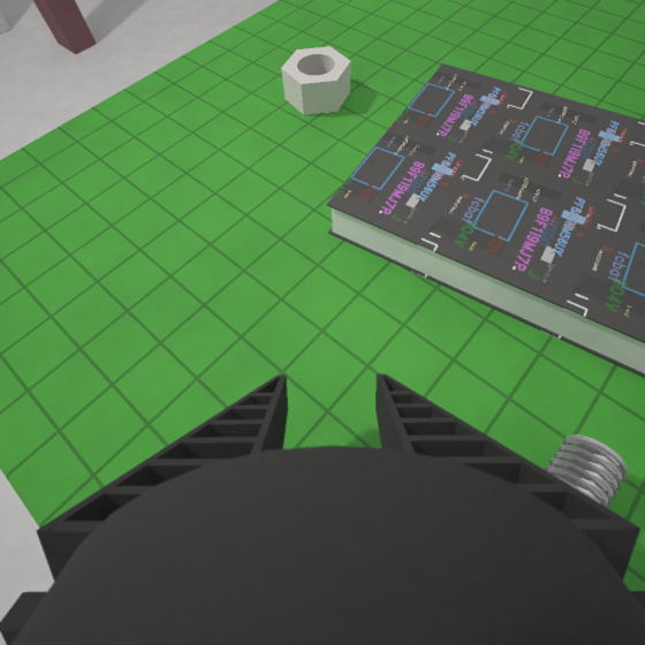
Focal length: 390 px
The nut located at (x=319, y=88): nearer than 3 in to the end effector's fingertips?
nope
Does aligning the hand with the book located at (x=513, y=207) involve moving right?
yep
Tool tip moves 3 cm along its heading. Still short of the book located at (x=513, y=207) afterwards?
yep
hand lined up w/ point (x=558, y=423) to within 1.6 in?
nope
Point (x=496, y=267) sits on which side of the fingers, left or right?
right
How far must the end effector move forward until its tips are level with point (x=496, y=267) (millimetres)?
48 mm
